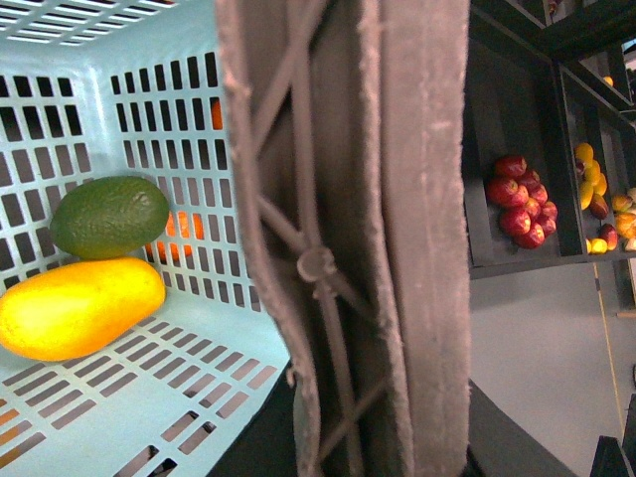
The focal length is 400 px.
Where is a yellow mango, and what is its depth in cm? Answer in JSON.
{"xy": [61, 315], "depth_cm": 24.4}
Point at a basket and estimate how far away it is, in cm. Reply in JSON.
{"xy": [111, 91], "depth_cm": 29.5}
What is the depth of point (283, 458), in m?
0.068
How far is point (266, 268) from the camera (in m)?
0.073
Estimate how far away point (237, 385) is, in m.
0.255
